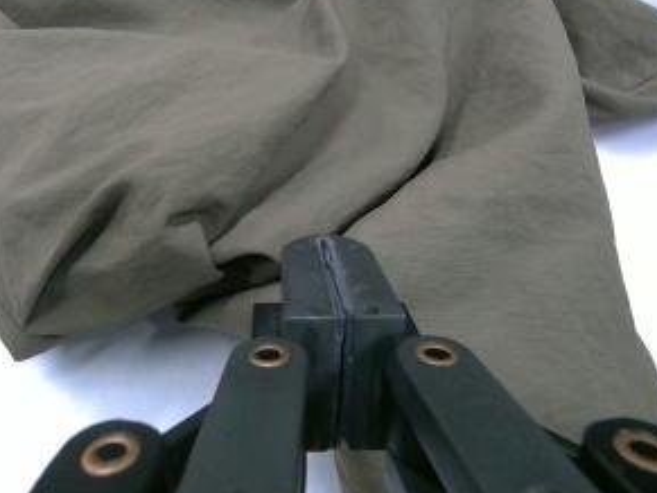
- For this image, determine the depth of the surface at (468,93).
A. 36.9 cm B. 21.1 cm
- B. 21.1 cm
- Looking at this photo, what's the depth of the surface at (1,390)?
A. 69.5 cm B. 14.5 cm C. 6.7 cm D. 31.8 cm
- B. 14.5 cm
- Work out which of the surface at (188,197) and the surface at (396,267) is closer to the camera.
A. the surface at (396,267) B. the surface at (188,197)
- B. the surface at (188,197)
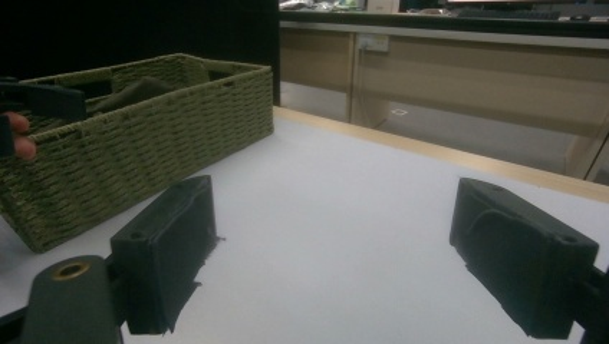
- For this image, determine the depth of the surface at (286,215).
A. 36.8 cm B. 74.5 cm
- A. 36.8 cm
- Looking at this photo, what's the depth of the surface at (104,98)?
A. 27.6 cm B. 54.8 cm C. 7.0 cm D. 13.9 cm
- B. 54.8 cm
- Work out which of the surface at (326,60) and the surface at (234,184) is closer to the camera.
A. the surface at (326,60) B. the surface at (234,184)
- B. the surface at (234,184)
